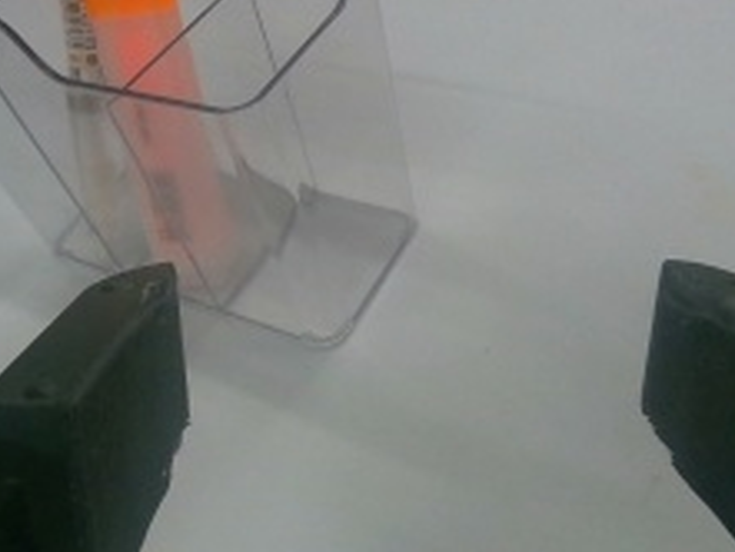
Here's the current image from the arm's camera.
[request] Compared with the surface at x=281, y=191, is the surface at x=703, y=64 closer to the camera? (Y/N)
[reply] N
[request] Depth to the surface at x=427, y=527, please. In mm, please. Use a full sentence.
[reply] The surface at x=427, y=527 sits 173 mm from the camera.
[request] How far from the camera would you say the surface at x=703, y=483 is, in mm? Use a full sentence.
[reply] The distance between the lens and the surface at x=703, y=483 is 87 mm.
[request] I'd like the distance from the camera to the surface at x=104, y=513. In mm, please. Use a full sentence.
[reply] The depth of the surface at x=104, y=513 is 74 mm.
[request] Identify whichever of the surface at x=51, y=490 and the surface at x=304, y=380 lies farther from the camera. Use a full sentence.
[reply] Between the surface at x=304, y=380 and the surface at x=51, y=490, the one that lies farther from the camera is the surface at x=304, y=380.
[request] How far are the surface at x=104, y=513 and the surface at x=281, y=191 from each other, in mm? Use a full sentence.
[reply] The segment joining the surface at x=104, y=513 and the surface at x=281, y=191 has a length of 105 mm.
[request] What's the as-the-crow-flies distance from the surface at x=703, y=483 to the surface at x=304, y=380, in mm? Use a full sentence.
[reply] The surface at x=703, y=483 and the surface at x=304, y=380 are 135 mm apart.
